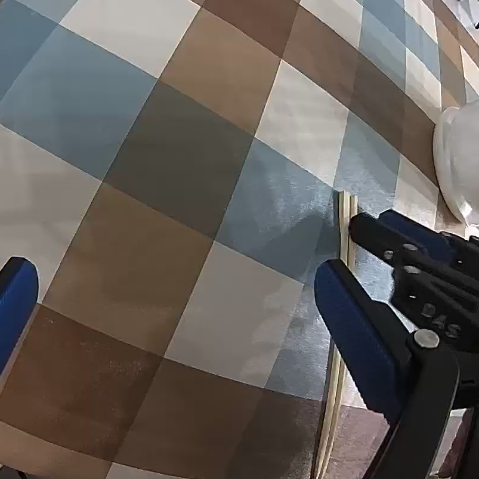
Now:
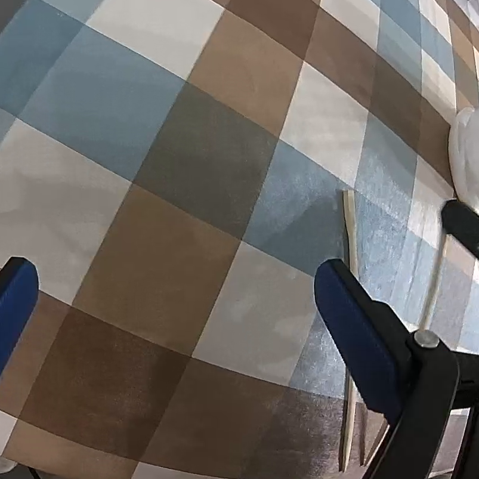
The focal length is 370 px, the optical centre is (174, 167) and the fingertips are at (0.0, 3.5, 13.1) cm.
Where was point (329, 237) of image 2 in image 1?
[308, 236]
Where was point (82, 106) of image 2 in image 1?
[54, 105]
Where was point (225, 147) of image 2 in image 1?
[199, 145]
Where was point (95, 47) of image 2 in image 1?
[68, 47]
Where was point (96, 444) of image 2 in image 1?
[68, 444]
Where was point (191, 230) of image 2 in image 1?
[163, 229]
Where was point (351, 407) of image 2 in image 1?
[329, 409]
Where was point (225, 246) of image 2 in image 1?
[198, 245]
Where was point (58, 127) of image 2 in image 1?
[30, 127]
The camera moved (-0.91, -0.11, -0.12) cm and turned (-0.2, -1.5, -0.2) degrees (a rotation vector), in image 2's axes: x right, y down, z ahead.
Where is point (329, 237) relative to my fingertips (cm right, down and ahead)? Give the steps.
In image 1: (308, 236)
Lens distortion: too large to triangulate
Depth ≈ 20.0 cm
Right of the camera ≈ 9.1 cm
Down from the camera ≈ 4.1 cm
From the fingertips = (right, down, depth) − fingertips = (9.1, 4.1, 20.0) − (0.0, 3.5, 13.1) = (9.1, 0.6, 6.9) cm
Would closing now pinch that exact spot? no
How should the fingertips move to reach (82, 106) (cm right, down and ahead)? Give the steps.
In image 1: (54, 105)
Lens distortion: too large to triangulate
Depth ≈ 17.3 cm
Right of the camera = (x − centre x) × depth ÷ focal length = (82 − 174) × 17.3 ÷ 370 = -4.3 cm
Down from the camera = (y − centre y) × depth ÷ focal length = (106 − 167) × 17.3 ÷ 370 = -2.9 cm
From the fingertips = (right, down, depth) − fingertips = (-4.3, -2.9, 17.3) − (0.0, 3.5, 13.1) = (-4.3, -6.4, 4.2) cm
Would closing now pinch that exact spot? no
